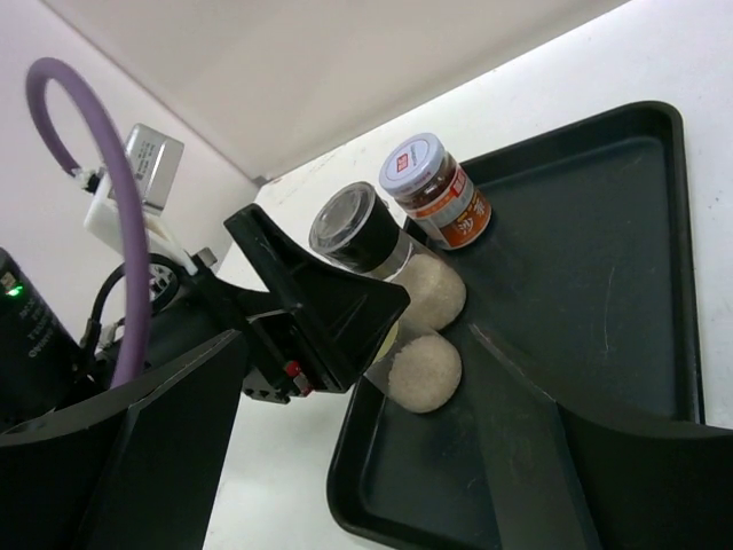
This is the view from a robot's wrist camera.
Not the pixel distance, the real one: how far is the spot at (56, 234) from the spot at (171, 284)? 0.607 metres.
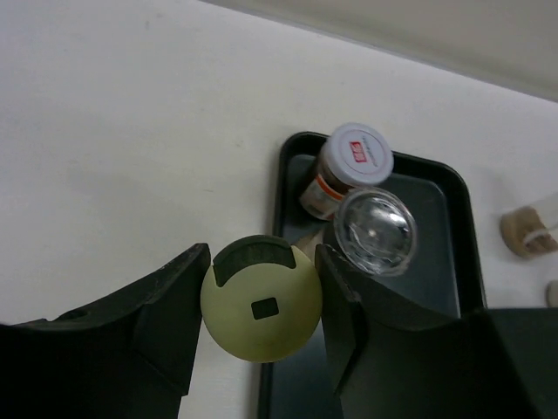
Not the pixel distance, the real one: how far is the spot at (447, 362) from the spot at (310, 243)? 0.251 metres.
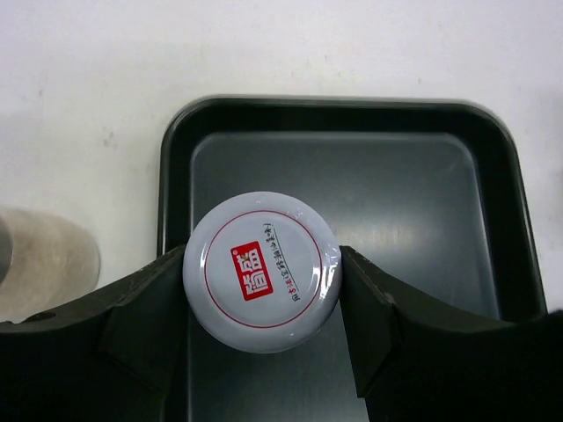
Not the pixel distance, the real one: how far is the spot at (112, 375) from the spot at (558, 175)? 0.324 metres.
